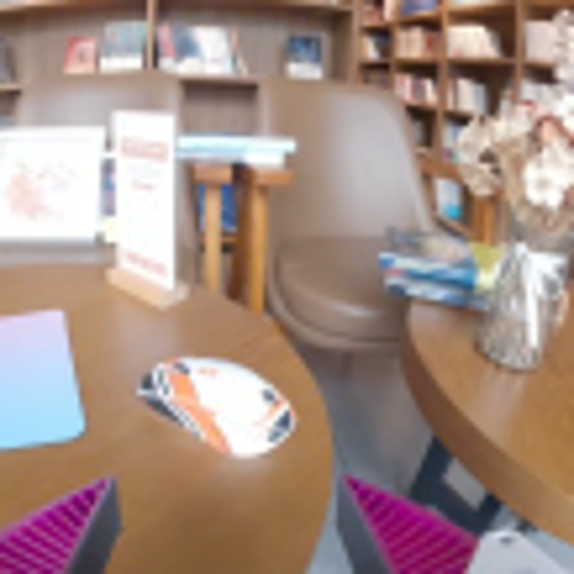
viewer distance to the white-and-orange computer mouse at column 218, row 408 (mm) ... 318
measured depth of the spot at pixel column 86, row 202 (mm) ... 957
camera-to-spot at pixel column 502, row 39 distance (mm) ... 2192
